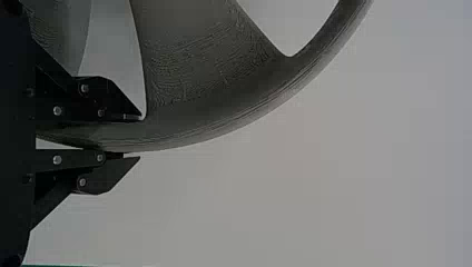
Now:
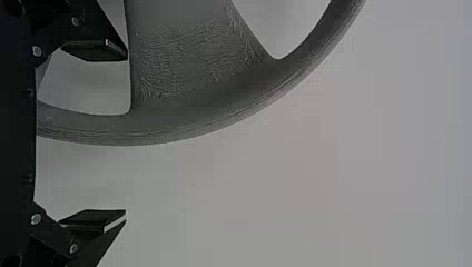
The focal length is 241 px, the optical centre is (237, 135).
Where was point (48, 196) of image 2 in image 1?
hidden
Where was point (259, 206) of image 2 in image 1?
[250, 203]
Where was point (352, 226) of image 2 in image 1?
[334, 226]
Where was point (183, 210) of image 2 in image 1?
[179, 204]
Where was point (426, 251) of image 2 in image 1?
[403, 253]
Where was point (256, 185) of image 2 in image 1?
[248, 183]
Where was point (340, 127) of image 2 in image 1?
[326, 134]
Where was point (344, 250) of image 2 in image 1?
[326, 248]
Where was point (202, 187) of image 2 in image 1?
[198, 183]
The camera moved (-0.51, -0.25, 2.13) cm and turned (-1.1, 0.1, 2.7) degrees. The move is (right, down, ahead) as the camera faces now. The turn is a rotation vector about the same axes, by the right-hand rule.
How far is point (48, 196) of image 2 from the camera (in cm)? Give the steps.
Same point in image 1: hidden, so can't triangulate
Depth ≈ 21.8 cm
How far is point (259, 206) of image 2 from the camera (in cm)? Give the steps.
Same point in image 1: (250, 203)
Lens distortion: small
Corrected for the turn = (250, 203) rotated by (1.1, -0.1, -2.7) degrees = (253, 197)
Shift in y = 197 - 206 = -9 px, too small to triangulate
Depth ≈ 22.6 cm
